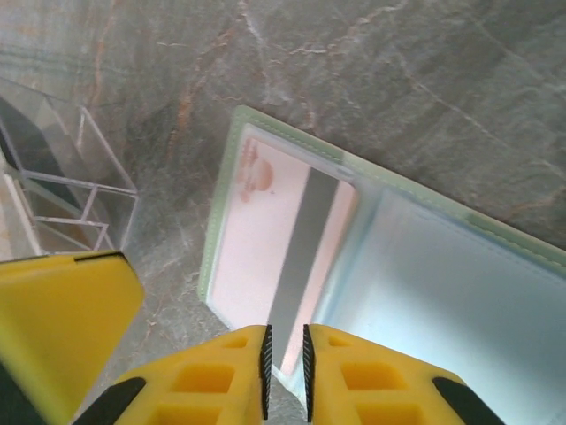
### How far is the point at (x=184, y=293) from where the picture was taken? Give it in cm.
approximately 20.5 cm

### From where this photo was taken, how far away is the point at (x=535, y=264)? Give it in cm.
approximately 8.8 cm

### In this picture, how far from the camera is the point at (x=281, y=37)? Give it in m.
approximately 0.132 m

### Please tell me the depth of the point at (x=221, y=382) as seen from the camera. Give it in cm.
approximately 7.0 cm

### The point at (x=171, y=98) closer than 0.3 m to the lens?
yes

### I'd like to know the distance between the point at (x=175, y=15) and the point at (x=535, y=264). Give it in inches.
approximately 7.4 in

